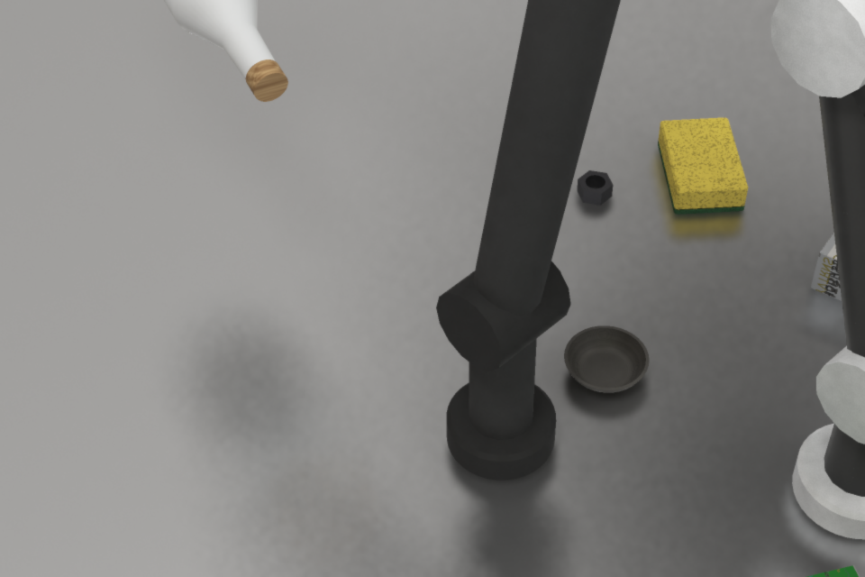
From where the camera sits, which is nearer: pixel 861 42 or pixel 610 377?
pixel 861 42

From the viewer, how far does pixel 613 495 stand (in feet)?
4.085

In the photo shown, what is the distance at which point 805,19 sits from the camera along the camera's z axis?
0.945m

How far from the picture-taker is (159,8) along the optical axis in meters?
1.740

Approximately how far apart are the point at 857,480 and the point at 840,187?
11.39 inches

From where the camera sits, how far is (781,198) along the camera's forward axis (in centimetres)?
149.2

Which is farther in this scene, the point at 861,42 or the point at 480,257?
the point at 480,257

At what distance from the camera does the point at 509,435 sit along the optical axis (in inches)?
48.85

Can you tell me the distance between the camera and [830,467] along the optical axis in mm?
1204

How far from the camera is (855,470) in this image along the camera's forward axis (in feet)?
3.858

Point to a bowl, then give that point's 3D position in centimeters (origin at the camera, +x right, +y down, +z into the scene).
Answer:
[606, 359], at (16.3, 6.6, 134.4)

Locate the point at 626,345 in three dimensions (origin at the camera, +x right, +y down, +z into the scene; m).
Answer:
(0.181, 0.053, 1.345)

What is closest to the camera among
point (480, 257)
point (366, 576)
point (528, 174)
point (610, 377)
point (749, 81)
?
point (528, 174)

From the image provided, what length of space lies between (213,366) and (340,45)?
1.626ft

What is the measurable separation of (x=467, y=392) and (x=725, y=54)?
604mm

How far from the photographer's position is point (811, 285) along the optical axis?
4.599ft

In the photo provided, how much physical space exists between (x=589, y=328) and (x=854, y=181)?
38.8 cm

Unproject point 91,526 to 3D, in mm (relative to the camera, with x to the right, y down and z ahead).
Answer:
(-292, 204, 1235)
